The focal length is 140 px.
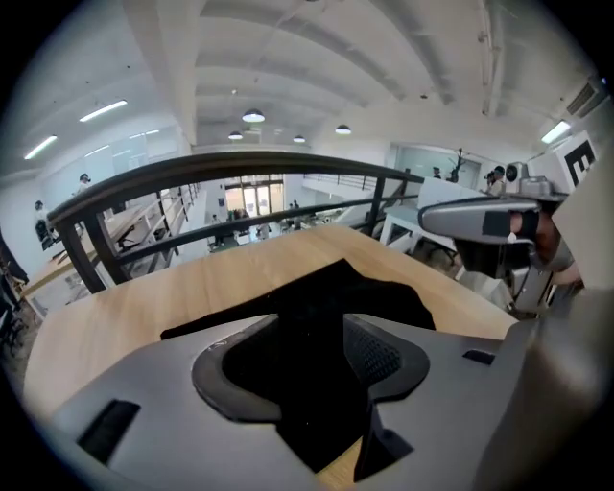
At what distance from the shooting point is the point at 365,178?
546.1cm

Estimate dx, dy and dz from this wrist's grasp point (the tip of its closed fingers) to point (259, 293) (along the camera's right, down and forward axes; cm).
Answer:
(-10.7, 4.1, 15.0)

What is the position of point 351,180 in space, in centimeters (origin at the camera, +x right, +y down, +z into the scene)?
(171.0, -274.9, 586.7)

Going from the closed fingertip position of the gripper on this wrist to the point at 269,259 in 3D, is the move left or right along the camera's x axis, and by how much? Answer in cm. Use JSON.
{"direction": "left", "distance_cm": 11.6}

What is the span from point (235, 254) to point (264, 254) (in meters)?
0.08

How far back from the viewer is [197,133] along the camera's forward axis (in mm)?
3709

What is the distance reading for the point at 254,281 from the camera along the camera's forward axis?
0.29 m

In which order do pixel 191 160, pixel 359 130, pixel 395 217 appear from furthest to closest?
pixel 359 130 → pixel 395 217 → pixel 191 160

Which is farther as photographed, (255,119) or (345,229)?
(255,119)

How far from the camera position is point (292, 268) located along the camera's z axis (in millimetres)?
331

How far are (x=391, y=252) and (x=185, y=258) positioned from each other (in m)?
1.96

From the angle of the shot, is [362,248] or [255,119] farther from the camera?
[255,119]

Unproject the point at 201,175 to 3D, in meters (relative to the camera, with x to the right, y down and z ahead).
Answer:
(-0.310, -0.194, 0.332)

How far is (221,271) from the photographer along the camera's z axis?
0.991ft

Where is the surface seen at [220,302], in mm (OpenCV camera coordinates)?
(-168, 107, 232)

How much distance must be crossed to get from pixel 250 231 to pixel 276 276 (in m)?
6.54

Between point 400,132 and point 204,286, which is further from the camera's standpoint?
point 400,132

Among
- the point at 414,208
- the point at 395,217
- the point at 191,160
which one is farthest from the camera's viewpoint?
the point at 414,208

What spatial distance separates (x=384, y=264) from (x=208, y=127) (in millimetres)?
6812

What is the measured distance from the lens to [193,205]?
122.32 inches

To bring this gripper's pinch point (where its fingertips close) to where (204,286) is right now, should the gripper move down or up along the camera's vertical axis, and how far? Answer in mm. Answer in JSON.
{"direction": "down", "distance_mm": 34}

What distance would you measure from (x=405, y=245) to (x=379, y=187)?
1.12m

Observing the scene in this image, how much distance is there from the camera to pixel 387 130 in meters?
3.96

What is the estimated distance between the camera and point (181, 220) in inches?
73.68

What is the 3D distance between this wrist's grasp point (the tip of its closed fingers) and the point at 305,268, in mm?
228

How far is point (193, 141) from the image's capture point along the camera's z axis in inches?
148.49

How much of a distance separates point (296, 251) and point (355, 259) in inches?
6.27
